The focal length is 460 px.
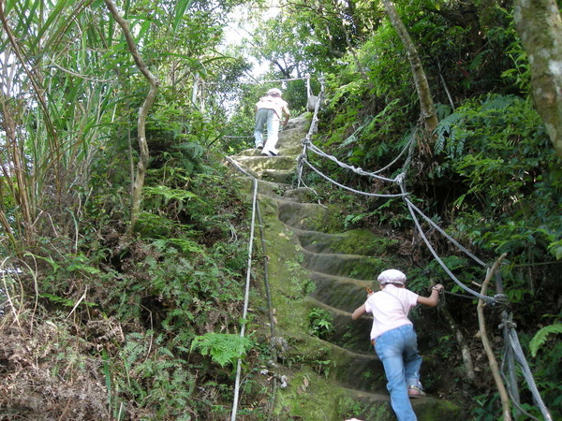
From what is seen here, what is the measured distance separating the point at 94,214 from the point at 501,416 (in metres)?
3.36

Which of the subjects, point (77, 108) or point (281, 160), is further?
point (281, 160)

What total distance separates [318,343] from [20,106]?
9.43 ft

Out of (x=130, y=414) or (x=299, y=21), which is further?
(x=299, y=21)

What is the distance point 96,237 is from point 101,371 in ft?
4.07

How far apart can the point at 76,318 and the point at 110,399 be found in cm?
67

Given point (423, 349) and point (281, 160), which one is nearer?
point (423, 349)

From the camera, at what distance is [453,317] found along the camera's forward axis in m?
3.92

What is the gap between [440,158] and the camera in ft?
15.6

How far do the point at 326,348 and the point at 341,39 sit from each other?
301 inches

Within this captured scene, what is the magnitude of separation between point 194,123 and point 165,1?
1227mm

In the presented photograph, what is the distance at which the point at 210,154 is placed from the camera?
5559mm

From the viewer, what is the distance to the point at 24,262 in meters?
3.05

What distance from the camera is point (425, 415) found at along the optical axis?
3.28 metres

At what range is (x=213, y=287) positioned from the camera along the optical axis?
3.66 meters

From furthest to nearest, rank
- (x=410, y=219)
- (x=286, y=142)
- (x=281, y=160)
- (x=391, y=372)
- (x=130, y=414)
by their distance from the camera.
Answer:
(x=286, y=142)
(x=281, y=160)
(x=410, y=219)
(x=391, y=372)
(x=130, y=414)

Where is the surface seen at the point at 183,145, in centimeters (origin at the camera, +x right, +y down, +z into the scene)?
(-102, -68, 484)

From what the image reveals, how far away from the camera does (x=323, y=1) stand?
8695 mm

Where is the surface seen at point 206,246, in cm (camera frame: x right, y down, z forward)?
(-74, 36, 463)

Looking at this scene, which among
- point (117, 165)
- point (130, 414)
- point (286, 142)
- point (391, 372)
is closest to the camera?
point (130, 414)

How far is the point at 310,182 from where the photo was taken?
272 inches

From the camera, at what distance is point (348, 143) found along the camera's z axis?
639 cm

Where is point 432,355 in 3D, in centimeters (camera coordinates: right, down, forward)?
(123, 119, 377)
